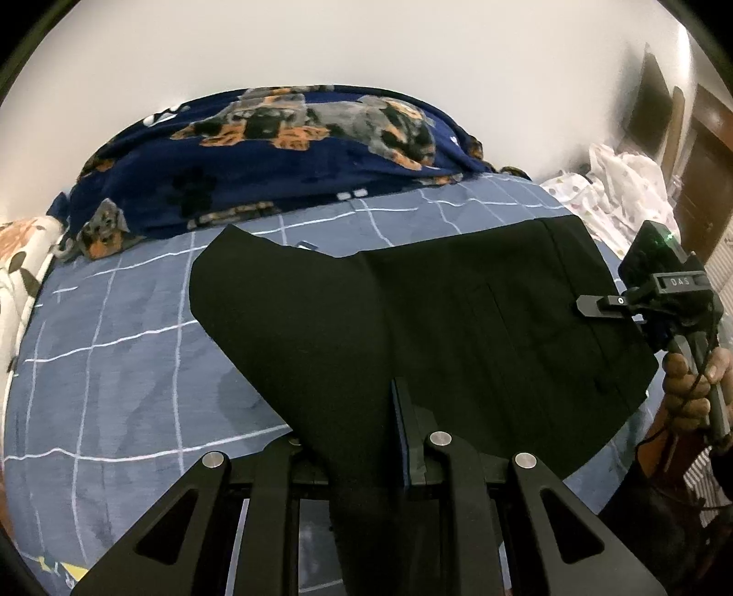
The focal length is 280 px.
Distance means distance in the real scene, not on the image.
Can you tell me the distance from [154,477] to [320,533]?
0.141m

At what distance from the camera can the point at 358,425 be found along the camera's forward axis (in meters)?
0.096

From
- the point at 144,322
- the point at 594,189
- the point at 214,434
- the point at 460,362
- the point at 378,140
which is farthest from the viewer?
the point at 594,189

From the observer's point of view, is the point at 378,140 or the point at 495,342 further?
the point at 378,140

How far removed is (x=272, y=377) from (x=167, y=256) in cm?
31.9

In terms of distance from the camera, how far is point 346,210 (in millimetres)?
393

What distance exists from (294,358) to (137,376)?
217 millimetres

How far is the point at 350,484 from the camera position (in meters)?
0.080

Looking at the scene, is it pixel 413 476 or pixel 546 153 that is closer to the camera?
pixel 413 476

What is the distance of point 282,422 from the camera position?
0.201m

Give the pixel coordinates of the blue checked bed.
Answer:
[115,344]

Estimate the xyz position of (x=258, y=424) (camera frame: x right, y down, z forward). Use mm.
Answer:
(-85, 90, 197)

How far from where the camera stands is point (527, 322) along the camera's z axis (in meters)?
0.171

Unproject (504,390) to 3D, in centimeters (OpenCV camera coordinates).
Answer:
(8.2, 4.8, 15.0)

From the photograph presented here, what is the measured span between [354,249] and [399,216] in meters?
0.107

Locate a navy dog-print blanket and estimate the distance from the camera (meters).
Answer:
(275,151), 0.328 meters

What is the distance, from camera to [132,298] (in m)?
0.251

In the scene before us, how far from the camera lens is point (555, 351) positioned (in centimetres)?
15.9

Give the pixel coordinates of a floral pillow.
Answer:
(19, 266)

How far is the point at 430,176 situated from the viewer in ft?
1.561
